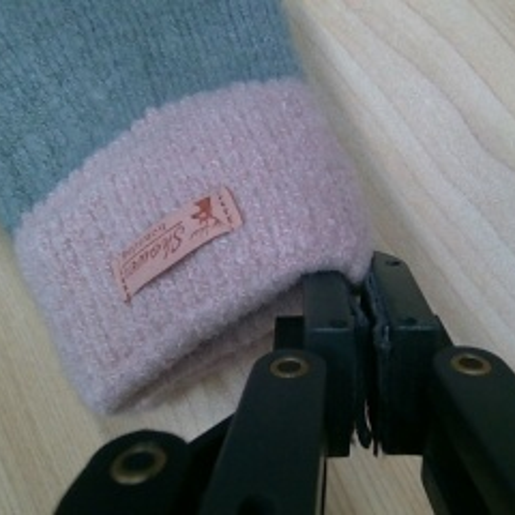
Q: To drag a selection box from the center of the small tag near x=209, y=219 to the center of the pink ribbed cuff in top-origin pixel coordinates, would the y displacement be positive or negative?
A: Negative
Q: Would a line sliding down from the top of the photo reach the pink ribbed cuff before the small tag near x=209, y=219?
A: Yes
